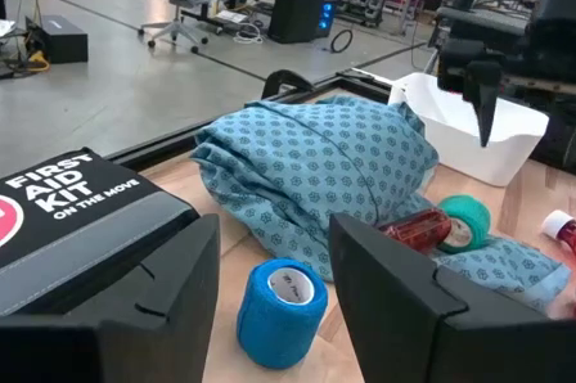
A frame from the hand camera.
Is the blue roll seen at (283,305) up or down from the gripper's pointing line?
down
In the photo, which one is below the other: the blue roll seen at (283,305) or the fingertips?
The blue roll seen at (283,305)
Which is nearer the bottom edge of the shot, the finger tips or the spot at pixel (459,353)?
The spot at pixel (459,353)
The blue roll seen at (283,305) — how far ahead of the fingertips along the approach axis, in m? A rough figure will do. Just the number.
0.10
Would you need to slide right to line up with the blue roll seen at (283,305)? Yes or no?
Yes
